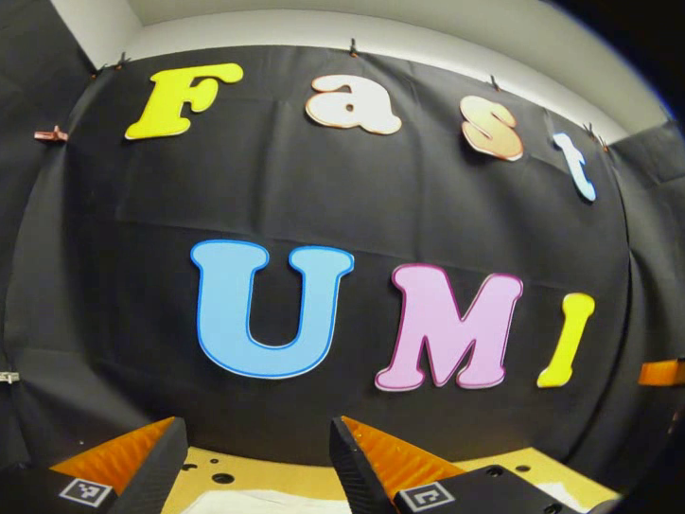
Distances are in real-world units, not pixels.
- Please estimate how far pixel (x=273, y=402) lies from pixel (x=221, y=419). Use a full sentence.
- In the real scene, pixel (x=273, y=402) and pixel (x=221, y=419) are separated by 6.2 inches, point to point.
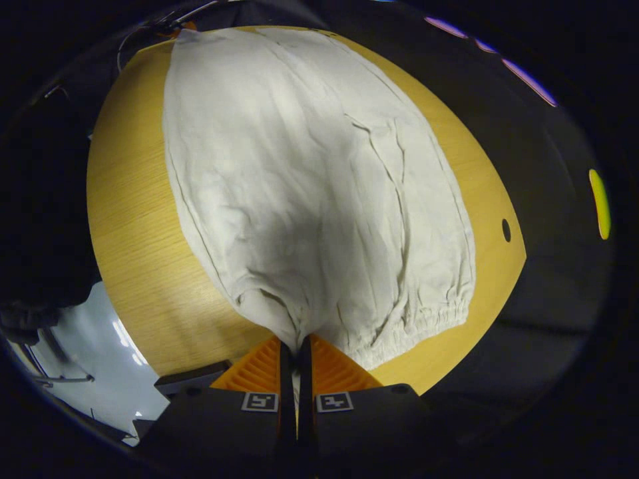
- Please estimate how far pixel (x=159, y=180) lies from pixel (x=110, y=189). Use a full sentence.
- In the real scene, pixel (x=159, y=180) and pixel (x=110, y=189) are separated by 2.3 inches, point to point.
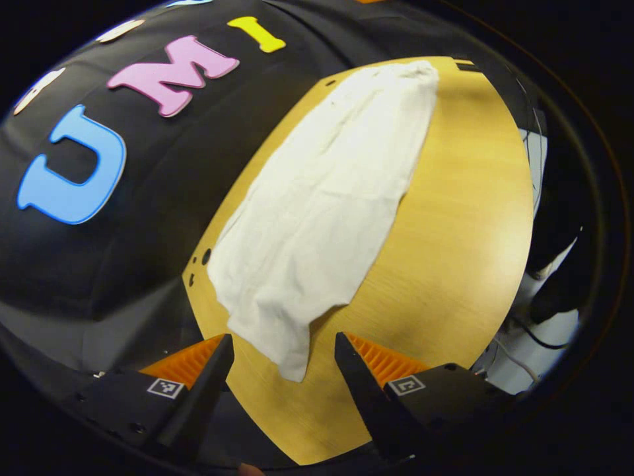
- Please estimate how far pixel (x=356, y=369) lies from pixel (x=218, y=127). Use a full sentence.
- In the real scene, pixel (x=356, y=369) and pixel (x=218, y=127) are separated by 28.8 inches, point to point.
